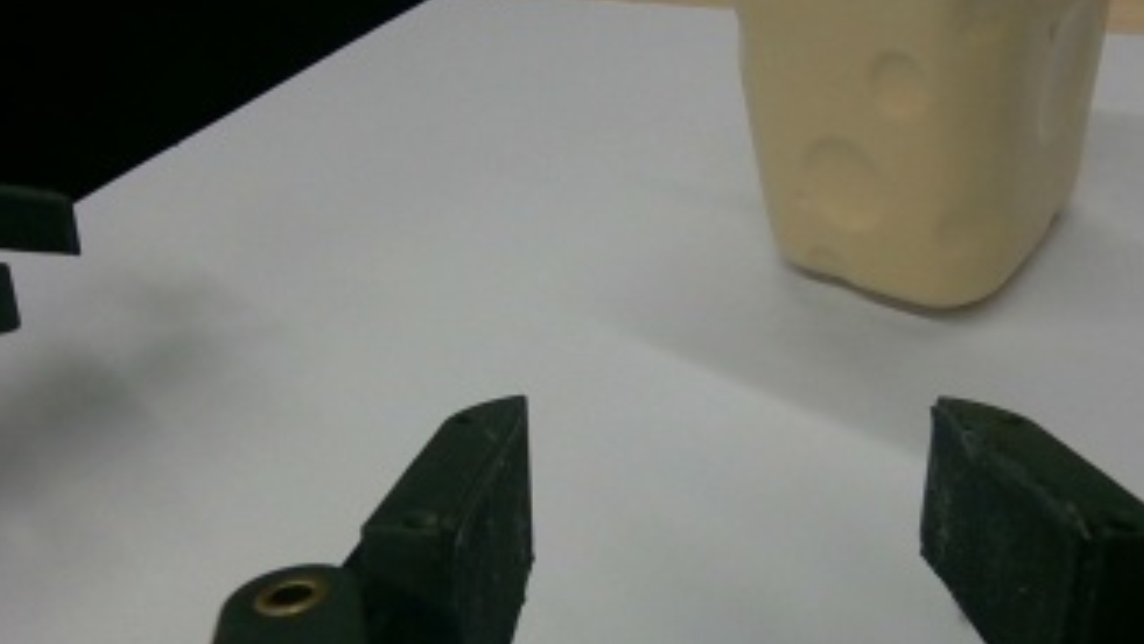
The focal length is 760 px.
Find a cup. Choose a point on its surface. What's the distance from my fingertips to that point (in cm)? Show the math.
Where the fingertips would meet: at (723, 449), depth ≈ 11.2 cm
Cup: at (914, 82), depth ≈ 17.9 cm
Ahead = object depth - fingertip depth = 17.9 - 11.2 = 6.7 cm
Right of the fingertips ≈ 5.1 cm
Down from the fingertips ≈ -8.3 cm
Distance = sqrt(ahead^2 + right^2 + down^2) = sqrt(6.7^2 + 5.1^2 + (-8.3)^2) = 11.8 cm
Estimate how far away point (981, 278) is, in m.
0.22
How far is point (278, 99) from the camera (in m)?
0.51
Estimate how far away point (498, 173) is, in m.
0.37
